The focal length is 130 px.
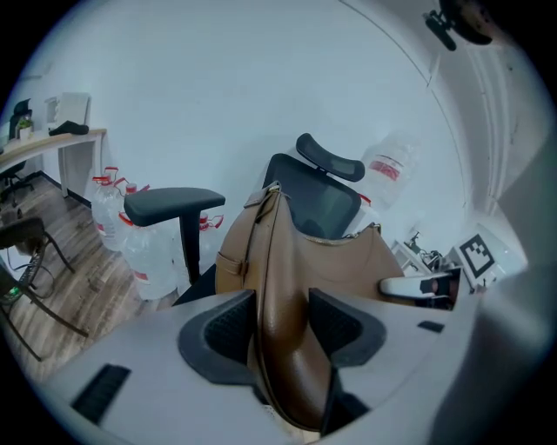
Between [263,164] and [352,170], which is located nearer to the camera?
[352,170]

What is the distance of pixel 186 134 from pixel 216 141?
172 mm

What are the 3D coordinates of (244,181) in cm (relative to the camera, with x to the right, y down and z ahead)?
(-19.9, -22.6, 68.4)

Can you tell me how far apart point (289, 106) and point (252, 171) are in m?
0.393

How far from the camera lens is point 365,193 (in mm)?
662

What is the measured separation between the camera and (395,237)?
44.50 inches

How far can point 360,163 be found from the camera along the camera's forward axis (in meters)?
0.559

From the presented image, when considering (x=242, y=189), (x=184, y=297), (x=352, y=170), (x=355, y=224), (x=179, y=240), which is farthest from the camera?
(x=242, y=189)

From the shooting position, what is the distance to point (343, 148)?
0.667 m

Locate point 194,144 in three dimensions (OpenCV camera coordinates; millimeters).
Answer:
(-447, -405, 550)

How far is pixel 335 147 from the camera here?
2.168 feet

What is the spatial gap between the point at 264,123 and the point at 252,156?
175mm

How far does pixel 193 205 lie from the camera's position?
0.753 feet

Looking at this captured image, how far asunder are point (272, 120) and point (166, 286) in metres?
1.059

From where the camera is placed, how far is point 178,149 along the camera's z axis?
1.782ft

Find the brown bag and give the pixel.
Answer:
(348, 262)

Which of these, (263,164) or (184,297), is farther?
(263,164)

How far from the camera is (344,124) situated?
599 millimetres
